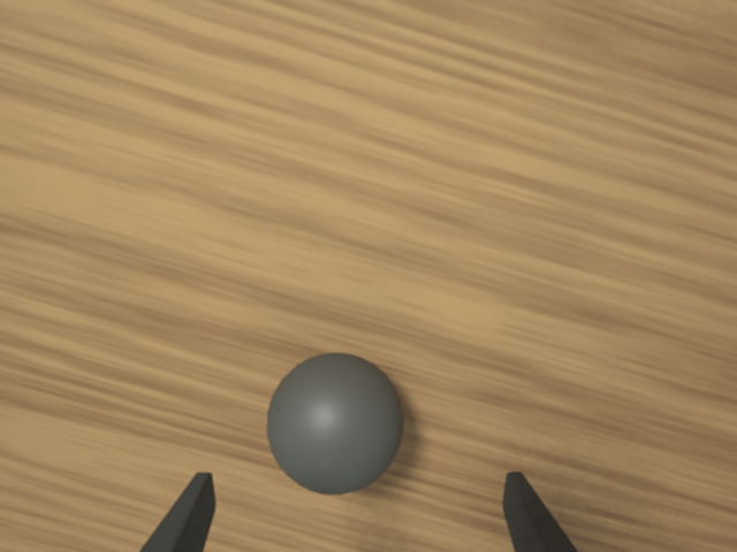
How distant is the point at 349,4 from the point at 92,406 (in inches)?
8.68

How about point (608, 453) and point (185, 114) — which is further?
point (608, 453)

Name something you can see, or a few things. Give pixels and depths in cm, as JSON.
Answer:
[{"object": "ball", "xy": [335, 423], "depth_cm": 18.1}]

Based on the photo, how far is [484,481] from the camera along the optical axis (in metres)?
0.25

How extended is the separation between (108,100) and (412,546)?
0.26 m

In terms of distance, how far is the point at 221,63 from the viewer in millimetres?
192

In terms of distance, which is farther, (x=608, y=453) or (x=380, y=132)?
(x=608, y=453)

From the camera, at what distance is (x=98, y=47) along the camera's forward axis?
0.633 ft

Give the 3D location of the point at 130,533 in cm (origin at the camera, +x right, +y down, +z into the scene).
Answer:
(-13.1, 14.2, 27.6)

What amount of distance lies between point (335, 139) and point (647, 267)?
0.14 m

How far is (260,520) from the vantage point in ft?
0.88

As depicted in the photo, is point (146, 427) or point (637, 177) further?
point (146, 427)

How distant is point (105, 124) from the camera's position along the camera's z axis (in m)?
0.20

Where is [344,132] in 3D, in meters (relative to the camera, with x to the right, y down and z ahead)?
(-0.009, -0.057, 0.197)

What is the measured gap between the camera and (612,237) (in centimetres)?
20.4

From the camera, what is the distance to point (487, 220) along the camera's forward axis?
0.672 feet

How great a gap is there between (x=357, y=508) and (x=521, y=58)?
0.734ft

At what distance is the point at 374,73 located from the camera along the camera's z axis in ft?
0.62
